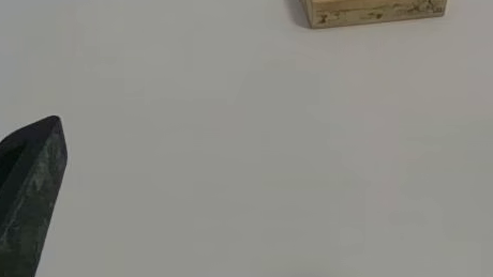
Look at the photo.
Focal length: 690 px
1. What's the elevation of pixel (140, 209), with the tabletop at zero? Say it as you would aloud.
zero centimetres
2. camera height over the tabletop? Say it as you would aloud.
seventeen centimetres
